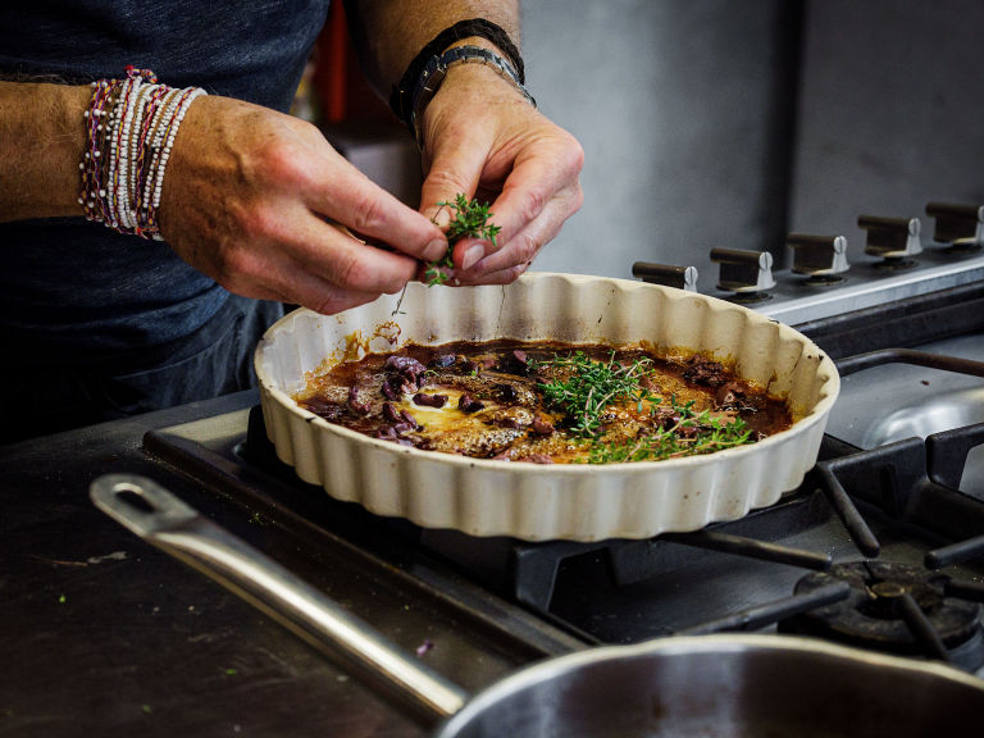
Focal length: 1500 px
Side to side, the width of the sprig of thyme located at (677,438) is about 2.6 cm.
When sizing up the beaded bracelet located at (130,149) and the tarte tatin, the larger one is the tarte tatin.
Measured end to end, the sprig of thyme located at (677,438) is approximately 7.5 cm.
The distance separating the sprig of thyme located at (677,438) and the beaded bracelet located at (130,149) is roughly 28.7 cm.
